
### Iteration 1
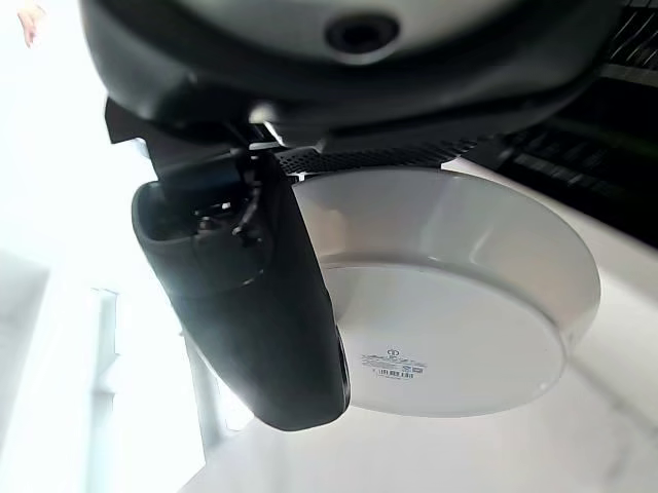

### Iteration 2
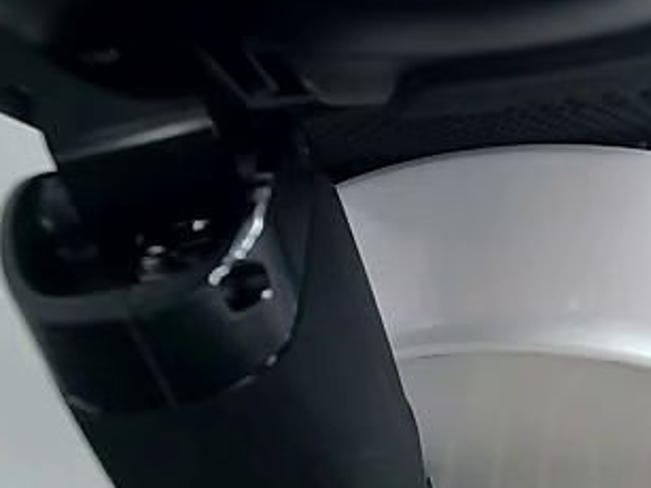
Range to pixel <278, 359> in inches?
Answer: ~2.4 in
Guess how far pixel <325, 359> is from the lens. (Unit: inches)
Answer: ~2.5 in
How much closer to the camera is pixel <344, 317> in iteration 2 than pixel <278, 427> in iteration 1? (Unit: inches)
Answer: 0.8 in
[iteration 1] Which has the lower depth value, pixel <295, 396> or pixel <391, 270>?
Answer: pixel <295, 396>
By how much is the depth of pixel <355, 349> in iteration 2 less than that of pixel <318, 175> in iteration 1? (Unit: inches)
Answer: 1.7 in
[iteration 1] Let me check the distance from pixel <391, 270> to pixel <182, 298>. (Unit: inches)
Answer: ~2.6 in
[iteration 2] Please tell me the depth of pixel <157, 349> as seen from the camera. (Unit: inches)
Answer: ~2.3 in
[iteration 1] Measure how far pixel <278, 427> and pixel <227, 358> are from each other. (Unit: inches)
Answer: ~1.2 in
